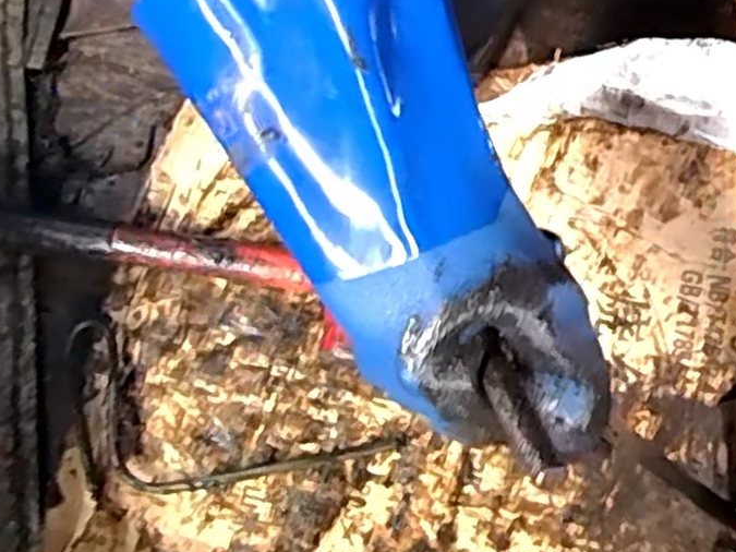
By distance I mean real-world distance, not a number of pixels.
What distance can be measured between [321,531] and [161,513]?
0.102 metres

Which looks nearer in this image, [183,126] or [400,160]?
[400,160]

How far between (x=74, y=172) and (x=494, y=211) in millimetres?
396

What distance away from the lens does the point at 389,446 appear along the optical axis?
0.495 metres

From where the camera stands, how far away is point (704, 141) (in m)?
0.504

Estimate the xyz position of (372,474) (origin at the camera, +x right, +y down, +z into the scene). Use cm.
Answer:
(0.3, 12.5, 49.5)

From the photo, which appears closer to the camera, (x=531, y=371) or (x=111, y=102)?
(x=531, y=371)

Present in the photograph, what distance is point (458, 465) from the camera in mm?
483

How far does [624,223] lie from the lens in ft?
1.644

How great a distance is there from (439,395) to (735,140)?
0.352 m

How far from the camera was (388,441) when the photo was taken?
49.6 centimetres

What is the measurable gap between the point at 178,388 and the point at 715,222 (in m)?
0.364

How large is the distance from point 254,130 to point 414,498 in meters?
0.288

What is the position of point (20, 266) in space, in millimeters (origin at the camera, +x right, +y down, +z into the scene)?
(-227, -5, 557)

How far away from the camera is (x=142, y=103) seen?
1.924ft

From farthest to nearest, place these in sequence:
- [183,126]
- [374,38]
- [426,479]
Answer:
[183,126] > [426,479] > [374,38]

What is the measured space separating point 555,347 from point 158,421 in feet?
1.098

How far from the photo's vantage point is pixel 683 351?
0.484 meters

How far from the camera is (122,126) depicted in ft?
1.919

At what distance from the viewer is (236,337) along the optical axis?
52.5cm

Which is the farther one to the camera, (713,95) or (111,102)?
(111,102)

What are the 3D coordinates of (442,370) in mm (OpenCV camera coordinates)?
(25, 32, 265)

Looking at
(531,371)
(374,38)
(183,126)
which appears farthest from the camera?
(183,126)
